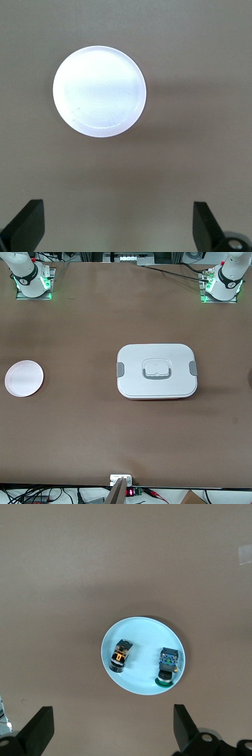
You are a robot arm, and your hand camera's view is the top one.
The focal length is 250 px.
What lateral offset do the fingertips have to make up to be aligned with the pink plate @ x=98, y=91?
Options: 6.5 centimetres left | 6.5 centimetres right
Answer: 6.5 centimetres left
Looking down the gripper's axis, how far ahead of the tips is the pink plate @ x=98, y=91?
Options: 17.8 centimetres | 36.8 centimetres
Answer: 36.8 centimetres
